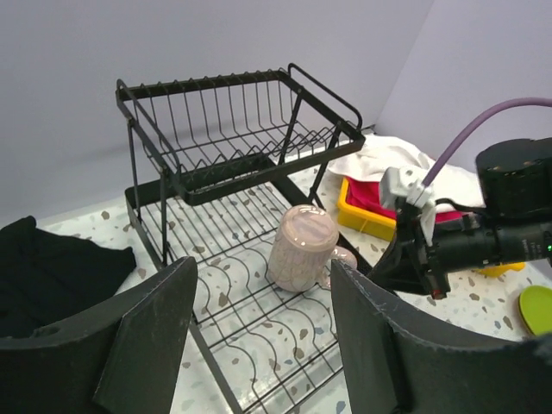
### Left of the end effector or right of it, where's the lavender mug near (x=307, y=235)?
right

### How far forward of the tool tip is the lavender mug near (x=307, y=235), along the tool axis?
7.8 in

